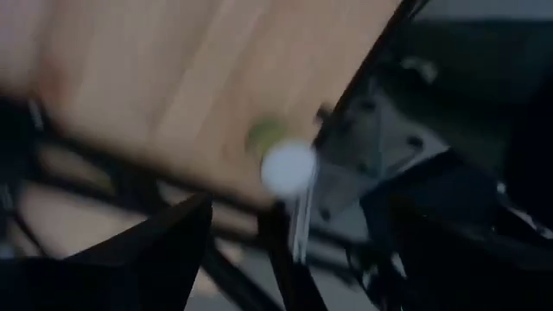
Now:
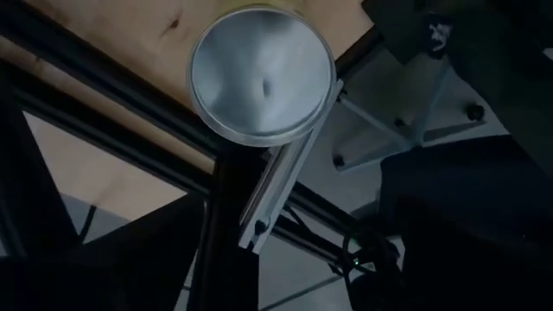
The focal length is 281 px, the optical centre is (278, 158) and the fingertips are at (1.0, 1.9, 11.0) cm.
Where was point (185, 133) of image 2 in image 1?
[236, 206]
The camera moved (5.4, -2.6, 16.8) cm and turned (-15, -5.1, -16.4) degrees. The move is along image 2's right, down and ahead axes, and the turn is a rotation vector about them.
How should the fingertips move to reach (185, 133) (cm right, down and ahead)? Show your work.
In image 1: (236, 206)
Lens distortion: small
Without the rotation = (236, 206) rotated by (15, 5.1, 16.4) degrees = (260, 123)
Parallax in x = 260 - 185 = 75 px
Pixels from centre = 260 - 278 = -18 px
Depth = (focal length · move right - pixels from centre · move ahead) / parallax = (281 · 5.4 - (-18) · 16.8) / 75 = (1517.4 - (-302.4)) / 75 = 1819.8 / 75 = 24.3 cm
Right of the camera = (x - centre x) · depth / focal length = (185 - 278) · 24.3 / 281 = -8.0 cm
Down from the camera = (y - centre y) · depth / focal length = (133 - 158) · 24.3 / 281 = -2.2 cm
Offset = (right, down, depth) - fingertips = (-8.0, -2.2, 24.3) - (1.0, 1.9, 11.0) = (-9.0, -4.1, 13.3) cm
Between the fingers? no
